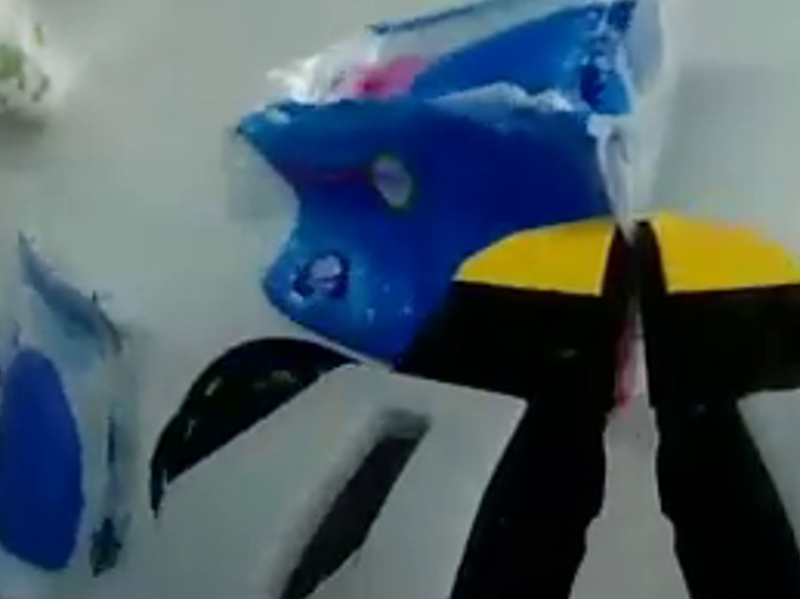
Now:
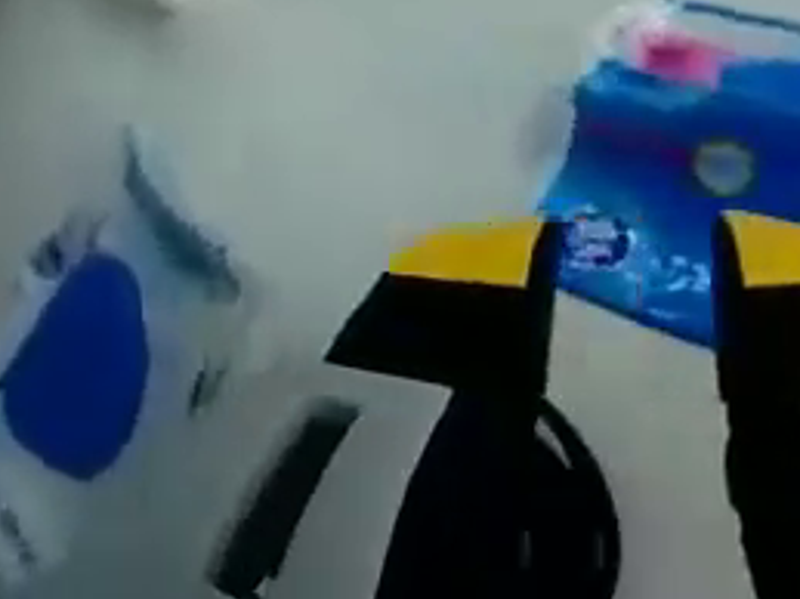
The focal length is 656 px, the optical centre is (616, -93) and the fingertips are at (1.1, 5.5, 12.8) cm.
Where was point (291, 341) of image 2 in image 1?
[177, 372]
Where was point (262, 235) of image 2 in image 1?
[138, 283]
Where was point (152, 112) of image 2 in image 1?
[41, 216]
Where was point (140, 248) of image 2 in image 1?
[49, 332]
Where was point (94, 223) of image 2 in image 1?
[14, 327]
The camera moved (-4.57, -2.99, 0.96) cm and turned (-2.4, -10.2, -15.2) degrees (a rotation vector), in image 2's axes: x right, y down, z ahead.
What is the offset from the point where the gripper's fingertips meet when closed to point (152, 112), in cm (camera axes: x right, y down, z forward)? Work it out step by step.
In image 1: (41, 216)
Lens distortion: significant, but it mostly cancels in the depth
Without the rotation = (41, 216) rotated by (2.4, 10.2, 15.2) degrees = (180, 23)
Shift in y = 23 - 112 = -89 px
Pixels from centre = 23 - (-93) = 116 px
Depth = (focal length * move down - pixels from centre * move ahead) / shift = (656 * (-2.99) - 116 * 0.96) / (-89) = (-1961.44 - 111.36) / (-89) = -2072.8 / (-89) = 23.3 cm
Right of the camera ≈ -21.1 cm
Down from the camera ≈ 9.3 cm
Offset = (right, down, depth) - fingertips = (-21.1, 9.3, 23.3) - (1.1, 5.5, 12.8) = (-22.2, 3.8, 10.5) cm
Between the fingers? no
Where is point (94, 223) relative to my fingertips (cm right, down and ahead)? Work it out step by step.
In image 1: (14, 327)
Lens distortion: significant, but it mostly cancels in the depth
Without the rotation = (14, 327) rotated by (2.4, 10.2, 15.2) degrees = (141, 105)
Shift in y = 105 - 223 = -118 px
Pixels from centre = 105 - (-93) = 198 px
Depth = (focal length * move down - pixels from centre * move ahead) / shift = (656 * (-2.99) - 198 * 0.96) / (-118) = (-1961.44 - 190.08) / (-118) = -2151.52 / (-118) = 18.2 cm
Right of the camera ≈ -21.6 cm
Down from the camera ≈ 13.1 cm
Offset = (right, down, depth) - fingertips = (-21.6, 13.1, 18.2) - (1.1, 5.5, 12.8) = (-22.7, 7.6, 5.4) cm
Between the fingers? no
